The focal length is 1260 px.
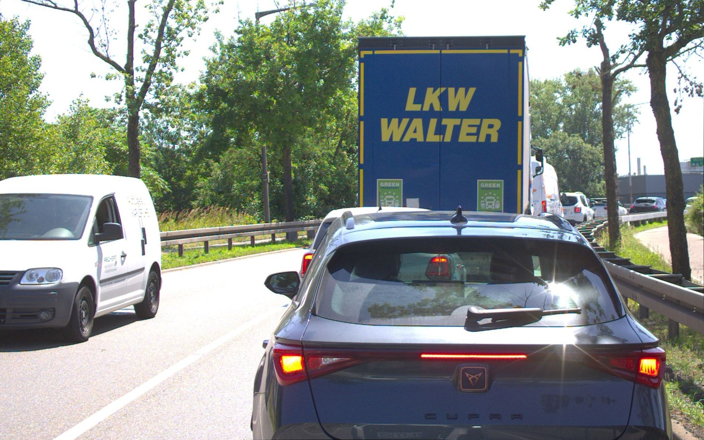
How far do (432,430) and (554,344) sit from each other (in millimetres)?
543

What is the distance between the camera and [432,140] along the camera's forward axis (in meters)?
19.4

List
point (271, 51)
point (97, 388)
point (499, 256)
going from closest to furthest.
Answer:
point (499, 256) < point (97, 388) < point (271, 51)

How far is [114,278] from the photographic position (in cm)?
1418

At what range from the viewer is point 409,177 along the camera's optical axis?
63.8ft

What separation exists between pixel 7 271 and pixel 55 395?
3898 mm

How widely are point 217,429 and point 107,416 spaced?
884mm

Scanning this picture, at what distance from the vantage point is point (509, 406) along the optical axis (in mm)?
4453

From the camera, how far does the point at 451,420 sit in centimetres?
444

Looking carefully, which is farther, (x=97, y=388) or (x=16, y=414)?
(x=97, y=388)

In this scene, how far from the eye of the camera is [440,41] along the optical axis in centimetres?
1935

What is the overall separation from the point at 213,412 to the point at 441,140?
10.9 m

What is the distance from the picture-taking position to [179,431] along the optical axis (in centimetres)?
836

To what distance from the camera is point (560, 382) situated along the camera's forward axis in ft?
14.7

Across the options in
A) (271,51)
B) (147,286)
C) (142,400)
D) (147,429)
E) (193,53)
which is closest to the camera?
(147,429)

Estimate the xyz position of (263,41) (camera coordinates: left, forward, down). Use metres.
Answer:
(2.63, 38.43, -5.28)

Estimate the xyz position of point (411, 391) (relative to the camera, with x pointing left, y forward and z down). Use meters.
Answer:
(-0.22, 4.52, 0.63)

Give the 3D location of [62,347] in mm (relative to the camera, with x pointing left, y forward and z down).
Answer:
(2934, 12844, 1343)

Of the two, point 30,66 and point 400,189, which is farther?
point 30,66

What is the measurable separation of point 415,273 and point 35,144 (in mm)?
27263

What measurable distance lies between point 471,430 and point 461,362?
248 mm

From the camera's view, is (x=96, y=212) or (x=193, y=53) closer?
(x=96, y=212)

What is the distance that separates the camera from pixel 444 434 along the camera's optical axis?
4.36 m
